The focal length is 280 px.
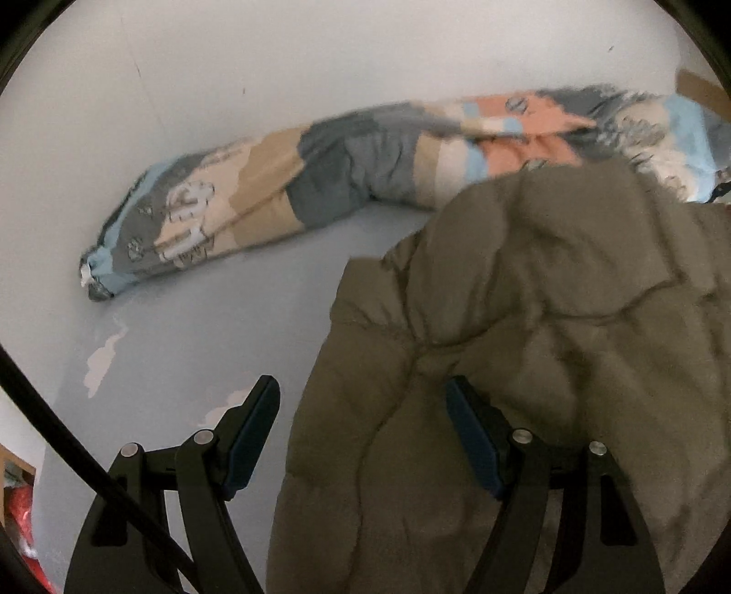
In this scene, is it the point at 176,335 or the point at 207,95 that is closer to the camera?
the point at 176,335

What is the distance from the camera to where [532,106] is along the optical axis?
349mm

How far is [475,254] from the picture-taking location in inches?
5.85

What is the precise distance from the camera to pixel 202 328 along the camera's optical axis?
33.0 cm

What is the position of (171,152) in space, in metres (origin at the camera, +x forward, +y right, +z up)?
(0.729, -0.695, 0.550)

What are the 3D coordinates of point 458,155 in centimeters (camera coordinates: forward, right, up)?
(32.0, 12.5, 19.8)

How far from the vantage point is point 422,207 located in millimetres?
404

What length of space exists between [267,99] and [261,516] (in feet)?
3.070

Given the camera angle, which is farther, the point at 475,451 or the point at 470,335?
the point at 470,335

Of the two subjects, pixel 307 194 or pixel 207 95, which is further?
pixel 207 95

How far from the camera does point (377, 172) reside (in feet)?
1.206

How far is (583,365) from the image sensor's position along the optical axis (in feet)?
0.309

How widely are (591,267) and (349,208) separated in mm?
364

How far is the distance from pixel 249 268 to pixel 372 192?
220 millimetres

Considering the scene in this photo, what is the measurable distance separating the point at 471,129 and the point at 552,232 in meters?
0.310

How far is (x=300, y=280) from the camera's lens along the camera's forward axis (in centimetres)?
34.7

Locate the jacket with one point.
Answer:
[525,342]

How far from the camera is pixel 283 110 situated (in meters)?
0.669
